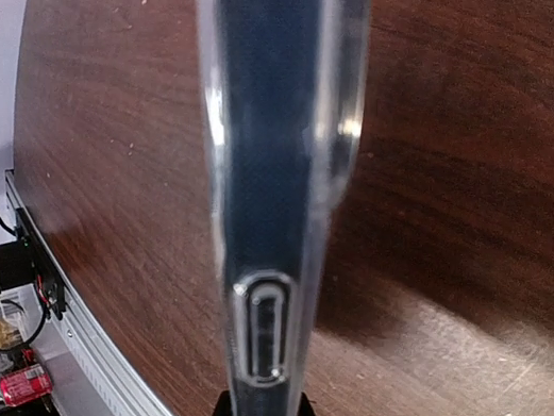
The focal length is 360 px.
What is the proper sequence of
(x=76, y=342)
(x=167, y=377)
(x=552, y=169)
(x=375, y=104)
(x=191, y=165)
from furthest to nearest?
(x=76, y=342) → (x=167, y=377) → (x=191, y=165) → (x=375, y=104) → (x=552, y=169)

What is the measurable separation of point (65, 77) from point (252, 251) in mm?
326

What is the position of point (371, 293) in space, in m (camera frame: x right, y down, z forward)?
(0.036, 0.032, 0.130)

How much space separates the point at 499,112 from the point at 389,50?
1.64 inches

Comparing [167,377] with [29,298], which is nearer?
[167,377]

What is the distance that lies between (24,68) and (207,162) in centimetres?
40.0

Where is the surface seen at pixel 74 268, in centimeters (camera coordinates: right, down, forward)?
(-20.7, 6.2, 32.7)

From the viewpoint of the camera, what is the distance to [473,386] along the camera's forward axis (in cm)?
10.7

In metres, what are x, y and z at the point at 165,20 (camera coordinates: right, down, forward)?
(-0.062, -0.106, 0.179)

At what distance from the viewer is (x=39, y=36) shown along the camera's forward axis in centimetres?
32.5

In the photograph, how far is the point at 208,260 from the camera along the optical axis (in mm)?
184

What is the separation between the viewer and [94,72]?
0.240 metres

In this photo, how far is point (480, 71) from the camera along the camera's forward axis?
9.4 centimetres

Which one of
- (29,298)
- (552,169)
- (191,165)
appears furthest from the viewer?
(29,298)

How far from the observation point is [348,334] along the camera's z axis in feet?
0.455

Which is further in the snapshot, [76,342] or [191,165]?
[76,342]

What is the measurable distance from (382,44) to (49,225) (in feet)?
1.319

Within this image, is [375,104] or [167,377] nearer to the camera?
[375,104]

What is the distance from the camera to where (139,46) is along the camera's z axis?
197 mm

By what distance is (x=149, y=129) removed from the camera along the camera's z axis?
0.201m

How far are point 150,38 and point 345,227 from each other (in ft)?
0.517

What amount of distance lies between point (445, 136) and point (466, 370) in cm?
8.2

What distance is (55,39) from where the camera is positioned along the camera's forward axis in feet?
0.954
